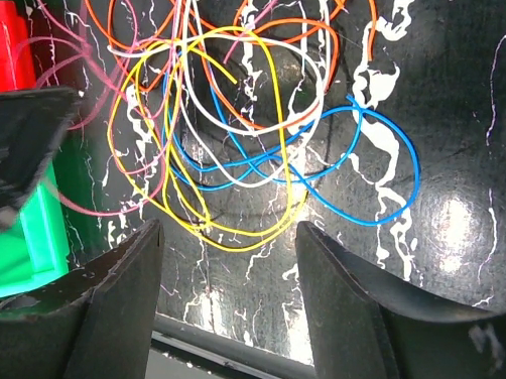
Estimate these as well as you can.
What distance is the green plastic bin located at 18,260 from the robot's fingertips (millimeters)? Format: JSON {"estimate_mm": 321}
